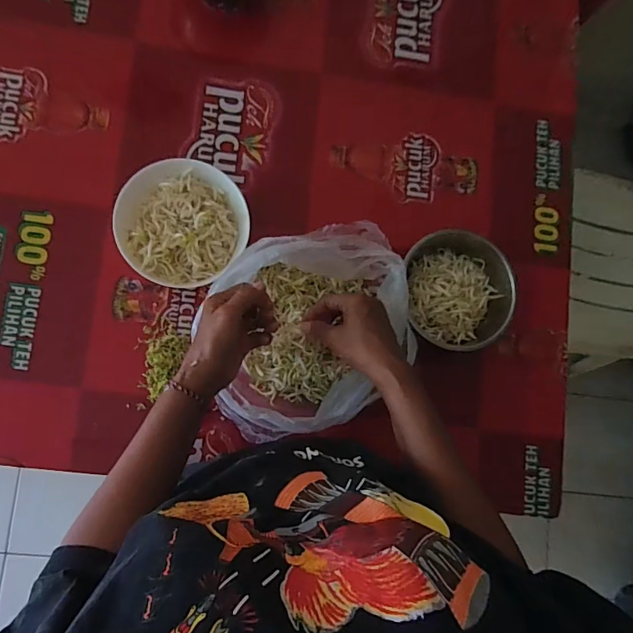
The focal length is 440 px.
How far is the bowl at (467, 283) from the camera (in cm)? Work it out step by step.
Edges: (460, 230), (460, 351)
Actual span ≈ 14.2 cm
Span in pixels = 351 − 230 = 121 px
Distance = focal length × actual span ÷ span in pixels = 440 × 14.2 ÷ 121 = 51.6 cm
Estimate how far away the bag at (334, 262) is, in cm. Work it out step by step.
Edges: (311, 231), (311, 433)
Actual span ≈ 21.8 cm
Span in pixels = 433 − 231 = 202 px
Distance = focal length × actual span ÷ span in pixels = 440 × 21.8 ÷ 202 = 47.5 cm
